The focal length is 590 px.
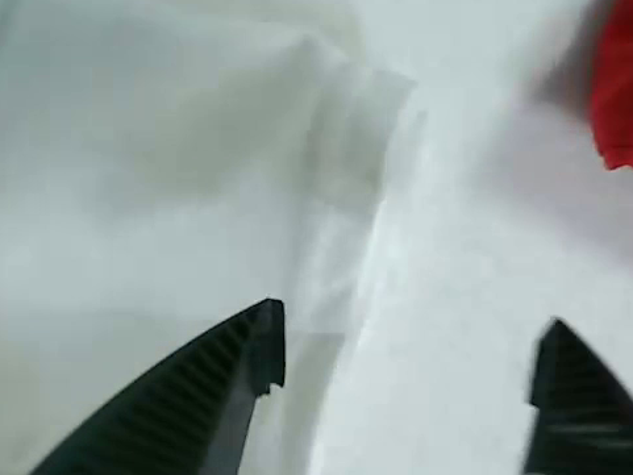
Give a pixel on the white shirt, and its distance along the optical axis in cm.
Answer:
(120,183), 17.8 cm

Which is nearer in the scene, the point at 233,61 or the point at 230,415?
the point at 230,415

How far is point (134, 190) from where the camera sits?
17.8 cm

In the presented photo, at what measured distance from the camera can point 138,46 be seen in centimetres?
16.9

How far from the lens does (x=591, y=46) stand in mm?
172

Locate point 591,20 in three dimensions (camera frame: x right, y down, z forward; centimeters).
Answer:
(7.9, -6.2, 17.0)

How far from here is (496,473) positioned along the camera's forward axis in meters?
0.20

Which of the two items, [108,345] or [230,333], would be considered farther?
[108,345]

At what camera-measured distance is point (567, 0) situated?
16.9 centimetres

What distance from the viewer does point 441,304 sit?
0.19m

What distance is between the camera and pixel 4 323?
0.19m

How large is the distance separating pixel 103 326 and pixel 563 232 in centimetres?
14.7

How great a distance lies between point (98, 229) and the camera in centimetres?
18.1

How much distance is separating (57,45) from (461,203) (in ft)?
0.41

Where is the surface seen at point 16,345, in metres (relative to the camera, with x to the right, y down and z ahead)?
(-0.094, 0.034, 0.188)

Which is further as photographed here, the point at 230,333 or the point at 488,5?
the point at 488,5

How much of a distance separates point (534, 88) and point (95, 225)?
0.450 ft

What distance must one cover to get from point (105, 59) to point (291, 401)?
0.12m
